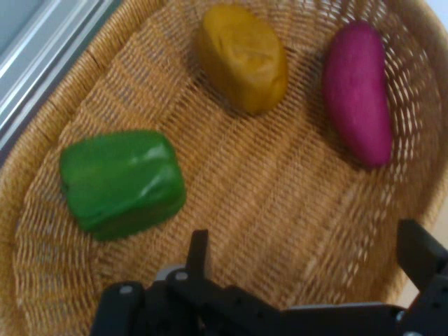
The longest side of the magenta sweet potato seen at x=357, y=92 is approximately 11 cm.
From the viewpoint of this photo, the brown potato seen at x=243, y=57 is 31 cm away.
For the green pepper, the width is 8 cm.
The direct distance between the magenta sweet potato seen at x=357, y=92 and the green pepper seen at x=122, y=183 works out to 18 cm.
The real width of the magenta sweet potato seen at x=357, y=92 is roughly 5 cm.
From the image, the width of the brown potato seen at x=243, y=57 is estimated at 9 cm.
